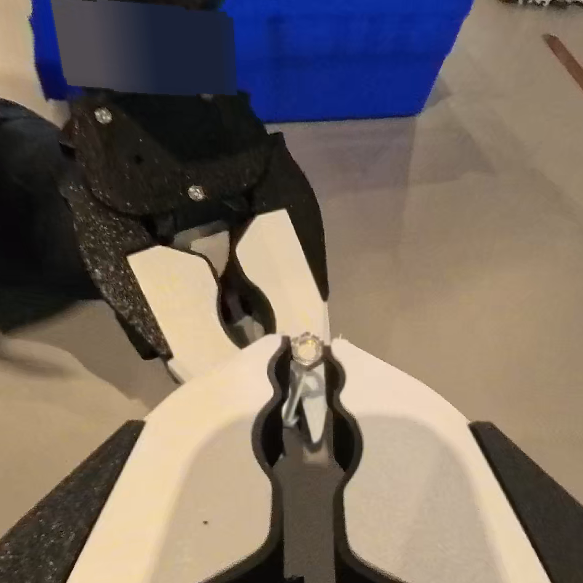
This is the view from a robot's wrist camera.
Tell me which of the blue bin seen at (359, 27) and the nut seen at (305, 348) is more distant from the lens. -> the blue bin
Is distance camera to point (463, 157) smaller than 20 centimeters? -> no
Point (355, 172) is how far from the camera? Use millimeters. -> 389 millimeters
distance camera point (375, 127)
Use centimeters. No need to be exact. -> 43 centimeters
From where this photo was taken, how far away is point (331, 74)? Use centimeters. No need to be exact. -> 39 centimeters
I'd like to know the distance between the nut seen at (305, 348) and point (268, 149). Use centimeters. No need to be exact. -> 10 centimeters
